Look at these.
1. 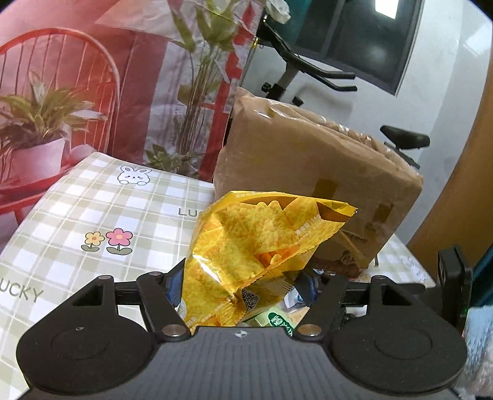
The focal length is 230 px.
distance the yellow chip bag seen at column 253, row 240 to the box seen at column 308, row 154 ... 17.3 cm
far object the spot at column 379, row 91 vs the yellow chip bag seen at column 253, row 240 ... the spot at column 379, row 91
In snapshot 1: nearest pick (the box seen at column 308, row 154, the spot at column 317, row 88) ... the box seen at column 308, row 154
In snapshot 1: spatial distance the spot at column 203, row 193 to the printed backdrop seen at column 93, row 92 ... 35.4 cm
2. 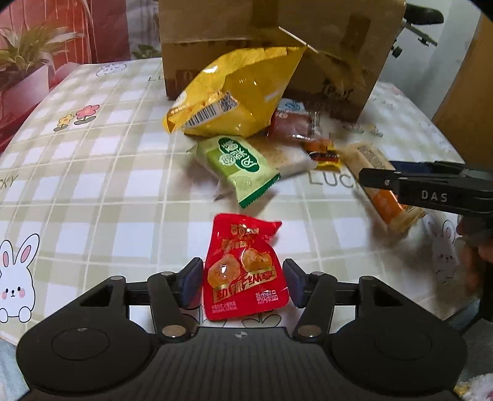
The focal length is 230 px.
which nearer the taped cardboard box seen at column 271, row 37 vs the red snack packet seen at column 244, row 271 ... the red snack packet
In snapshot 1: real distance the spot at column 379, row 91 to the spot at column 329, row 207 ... 127.8 cm
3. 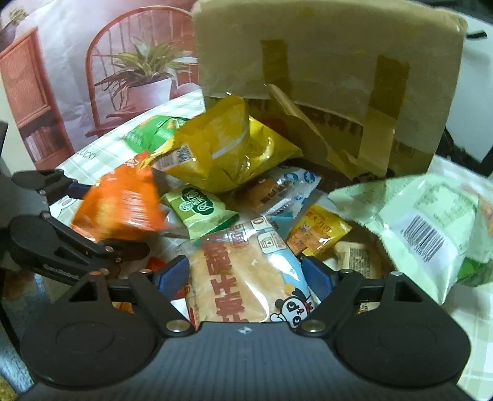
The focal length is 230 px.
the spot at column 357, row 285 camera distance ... 7.6 cm
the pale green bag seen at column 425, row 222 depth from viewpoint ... 10.9 cm
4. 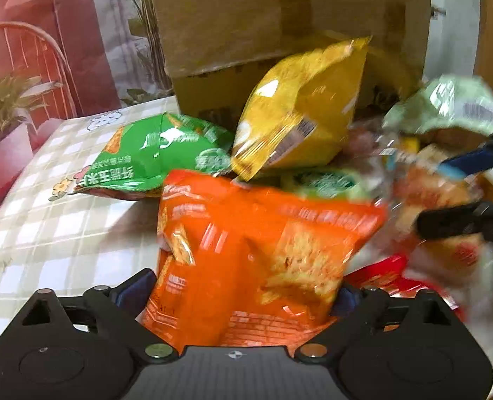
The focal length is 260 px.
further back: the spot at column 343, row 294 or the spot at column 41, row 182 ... the spot at column 41, row 182
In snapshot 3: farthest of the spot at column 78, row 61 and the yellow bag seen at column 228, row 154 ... the spot at column 78, row 61
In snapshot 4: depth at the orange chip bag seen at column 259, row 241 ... 10.7 cm
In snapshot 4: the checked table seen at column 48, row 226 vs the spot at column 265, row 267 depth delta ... 11.6 cm
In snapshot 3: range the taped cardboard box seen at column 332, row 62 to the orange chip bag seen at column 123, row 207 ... 22.2 cm
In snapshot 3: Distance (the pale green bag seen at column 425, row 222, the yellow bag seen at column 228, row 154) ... 15.2 cm
